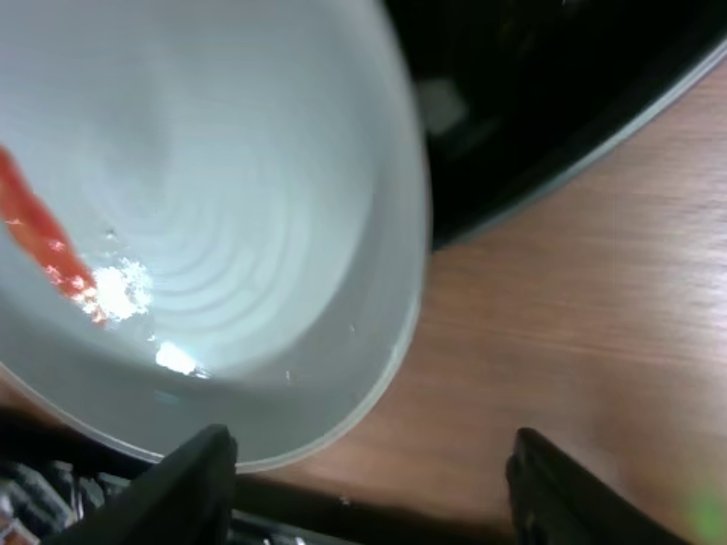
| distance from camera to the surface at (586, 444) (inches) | 7.3 |
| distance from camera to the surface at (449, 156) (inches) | 5.0 |
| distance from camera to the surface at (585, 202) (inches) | 5.1 |
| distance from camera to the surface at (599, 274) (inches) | 5.5 |
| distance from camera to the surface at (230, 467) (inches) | 3.8 |
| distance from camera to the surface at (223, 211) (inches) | 5.6 |
